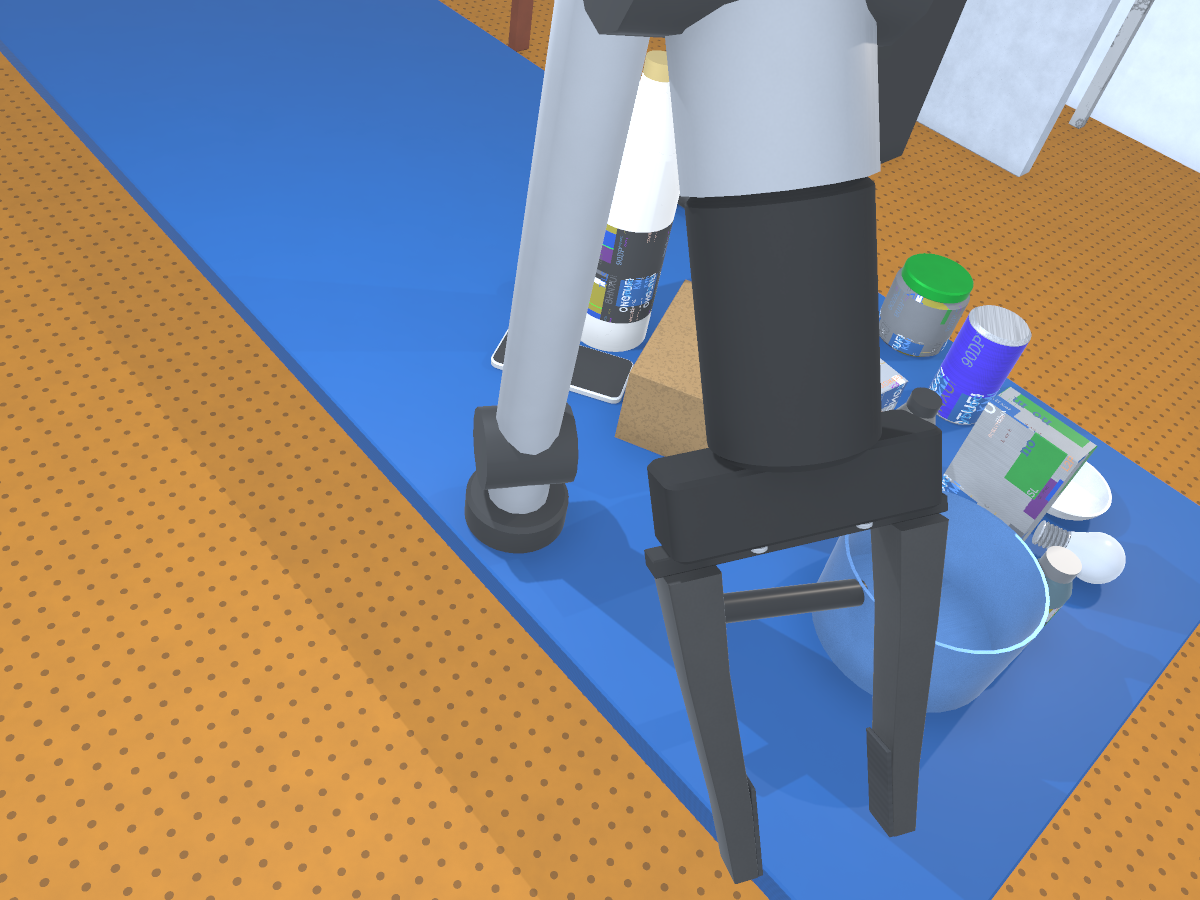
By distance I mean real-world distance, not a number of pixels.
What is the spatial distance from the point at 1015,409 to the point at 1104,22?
2334mm

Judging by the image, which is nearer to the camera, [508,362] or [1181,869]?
[508,362]

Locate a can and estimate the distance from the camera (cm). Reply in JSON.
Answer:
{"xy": [979, 362], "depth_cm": 97.1}

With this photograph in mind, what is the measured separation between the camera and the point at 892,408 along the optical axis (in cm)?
83.3

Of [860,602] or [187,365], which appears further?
[187,365]

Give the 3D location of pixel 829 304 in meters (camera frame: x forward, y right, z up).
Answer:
(0.238, 0.059, 0.037)

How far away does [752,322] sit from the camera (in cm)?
24.2

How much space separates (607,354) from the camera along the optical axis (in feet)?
3.321

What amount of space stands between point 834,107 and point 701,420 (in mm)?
660

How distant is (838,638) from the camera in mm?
773

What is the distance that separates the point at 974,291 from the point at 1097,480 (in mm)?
1534

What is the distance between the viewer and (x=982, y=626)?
83.5cm

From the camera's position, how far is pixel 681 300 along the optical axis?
0.964 meters

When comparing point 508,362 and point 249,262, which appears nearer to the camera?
point 508,362

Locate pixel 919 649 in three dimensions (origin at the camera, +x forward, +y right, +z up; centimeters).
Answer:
(30.1, 10.4, -6.5)

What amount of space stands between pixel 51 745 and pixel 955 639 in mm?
1148

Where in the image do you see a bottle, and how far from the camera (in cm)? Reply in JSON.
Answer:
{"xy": [637, 219], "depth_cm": 90.9}

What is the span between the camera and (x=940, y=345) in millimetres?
1098

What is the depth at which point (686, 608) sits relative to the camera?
0.899 feet
